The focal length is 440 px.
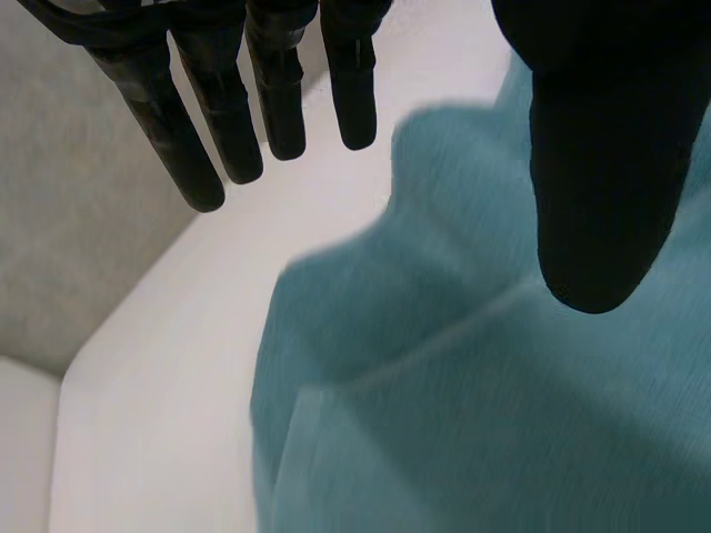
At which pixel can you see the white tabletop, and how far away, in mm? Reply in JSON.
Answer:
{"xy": [144, 444], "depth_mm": 376}

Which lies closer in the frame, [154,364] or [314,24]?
[154,364]

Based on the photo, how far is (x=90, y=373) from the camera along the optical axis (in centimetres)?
53.6

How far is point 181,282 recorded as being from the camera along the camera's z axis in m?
0.528

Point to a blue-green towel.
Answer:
(500, 433)

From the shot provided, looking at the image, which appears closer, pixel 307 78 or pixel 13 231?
pixel 13 231

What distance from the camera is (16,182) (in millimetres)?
508

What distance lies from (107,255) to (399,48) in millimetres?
470

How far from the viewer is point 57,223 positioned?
0.542 m

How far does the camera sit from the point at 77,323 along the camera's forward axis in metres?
0.593

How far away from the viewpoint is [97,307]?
0.598 m

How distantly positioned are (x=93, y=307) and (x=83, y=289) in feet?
0.095

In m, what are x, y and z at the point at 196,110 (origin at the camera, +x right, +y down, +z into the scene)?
(-0.212, -0.211, 0.573)

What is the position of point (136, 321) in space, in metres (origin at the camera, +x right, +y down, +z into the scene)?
(-0.275, 0.064, 0.542)

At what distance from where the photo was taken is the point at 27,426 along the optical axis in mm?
479

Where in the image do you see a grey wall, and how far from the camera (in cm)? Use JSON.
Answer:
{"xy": [67, 222], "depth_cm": 54.7}

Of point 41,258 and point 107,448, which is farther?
point 41,258

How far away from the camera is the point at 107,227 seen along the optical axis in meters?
0.572

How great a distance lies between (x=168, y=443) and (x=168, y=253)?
0.319 metres

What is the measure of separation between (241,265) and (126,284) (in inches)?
9.73
